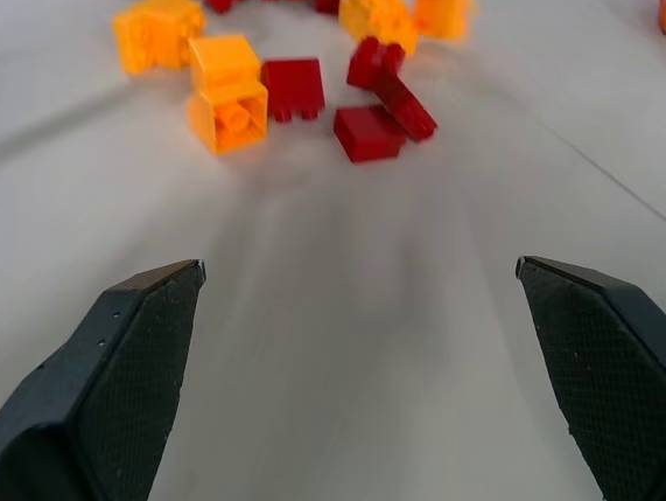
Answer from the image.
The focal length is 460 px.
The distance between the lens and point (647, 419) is 0.06 m.
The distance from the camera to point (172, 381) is 0.08 m.
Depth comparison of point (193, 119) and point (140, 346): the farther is point (193, 119).
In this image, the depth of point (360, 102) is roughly 0.28 m.
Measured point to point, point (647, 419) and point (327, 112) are 0.24 m apart.
